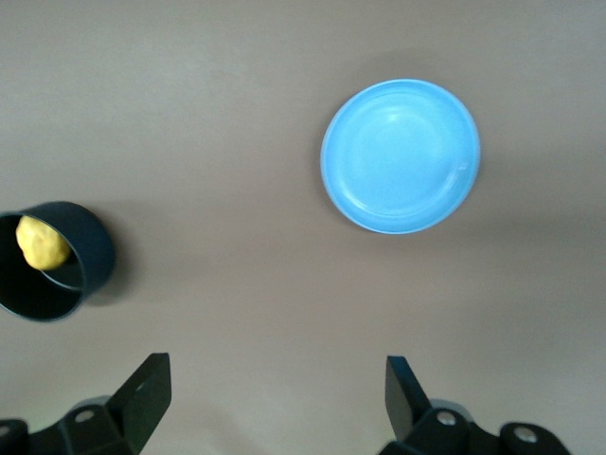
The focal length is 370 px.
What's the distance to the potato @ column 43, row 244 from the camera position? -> ~53 cm
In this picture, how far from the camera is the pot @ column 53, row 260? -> ~55 cm
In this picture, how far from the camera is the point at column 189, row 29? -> ~47 cm
